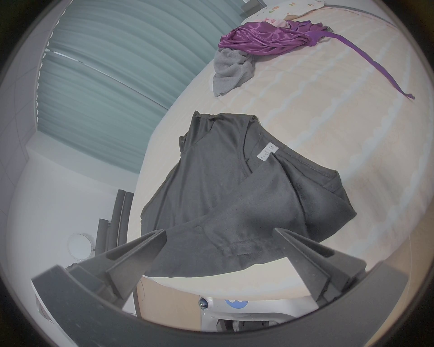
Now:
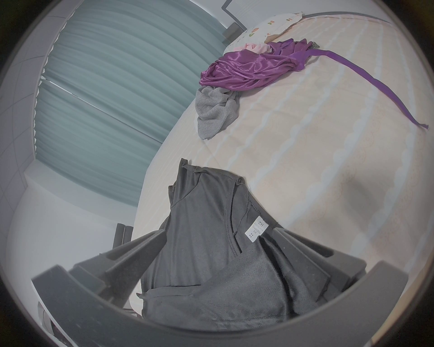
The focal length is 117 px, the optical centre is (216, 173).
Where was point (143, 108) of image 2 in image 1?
[152, 73]
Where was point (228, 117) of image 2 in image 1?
[244, 75]
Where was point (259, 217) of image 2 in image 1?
[270, 143]
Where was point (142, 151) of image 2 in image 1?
[147, 118]
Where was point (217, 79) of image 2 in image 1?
[237, 42]
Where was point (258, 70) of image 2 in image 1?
[275, 39]
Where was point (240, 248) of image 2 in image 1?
[251, 170]
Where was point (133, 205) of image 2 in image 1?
[135, 172]
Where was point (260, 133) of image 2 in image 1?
[273, 87]
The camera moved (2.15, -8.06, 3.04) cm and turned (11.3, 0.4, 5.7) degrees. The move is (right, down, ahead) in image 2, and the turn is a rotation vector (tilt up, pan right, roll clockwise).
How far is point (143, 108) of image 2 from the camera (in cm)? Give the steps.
Match in image 1: (152, 73)
Lens distortion: too large to triangulate
Estimated depth ≈ 121.8 cm
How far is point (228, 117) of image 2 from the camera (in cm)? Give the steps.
Match in image 1: (244, 75)
Lens distortion: too large to triangulate
Estimated depth ≈ 29.0 cm
